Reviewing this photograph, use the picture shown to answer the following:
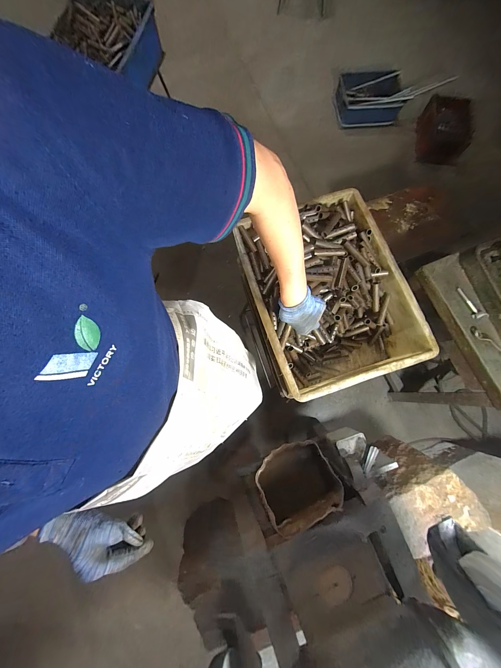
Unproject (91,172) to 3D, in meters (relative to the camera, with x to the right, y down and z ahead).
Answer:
(-0.088, -0.089, 0.130)

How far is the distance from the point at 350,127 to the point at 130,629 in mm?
3232

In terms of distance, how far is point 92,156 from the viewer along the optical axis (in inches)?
5.00

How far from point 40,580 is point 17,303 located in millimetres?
2148

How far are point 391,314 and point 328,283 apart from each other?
0.21m

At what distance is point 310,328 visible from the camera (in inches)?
18.94

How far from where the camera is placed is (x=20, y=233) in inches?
4.63

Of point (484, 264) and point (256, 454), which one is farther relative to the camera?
point (256, 454)

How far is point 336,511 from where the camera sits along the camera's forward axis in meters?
0.53

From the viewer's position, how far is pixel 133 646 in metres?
1.05

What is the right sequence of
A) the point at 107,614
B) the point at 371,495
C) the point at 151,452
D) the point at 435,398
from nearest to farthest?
the point at 151,452 < the point at 371,495 < the point at 435,398 < the point at 107,614

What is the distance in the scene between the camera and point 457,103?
5.156ft

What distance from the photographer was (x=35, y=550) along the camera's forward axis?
1.48 metres

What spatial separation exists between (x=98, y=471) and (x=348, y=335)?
61.3 centimetres

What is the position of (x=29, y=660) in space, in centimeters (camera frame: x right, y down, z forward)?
(-101.0, 149.1, 107.2)

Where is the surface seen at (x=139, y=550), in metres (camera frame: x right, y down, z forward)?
(-0.170, 0.331, 0.359)

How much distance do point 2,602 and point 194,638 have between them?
116.6cm

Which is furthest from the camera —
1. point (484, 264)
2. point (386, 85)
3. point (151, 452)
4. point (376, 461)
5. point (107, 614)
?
point (386, 85)

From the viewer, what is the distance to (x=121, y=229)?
0.16 m

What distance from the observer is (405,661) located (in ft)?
0.92

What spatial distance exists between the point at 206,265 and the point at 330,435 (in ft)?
3.81

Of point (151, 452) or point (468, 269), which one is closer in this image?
point (151, 452)
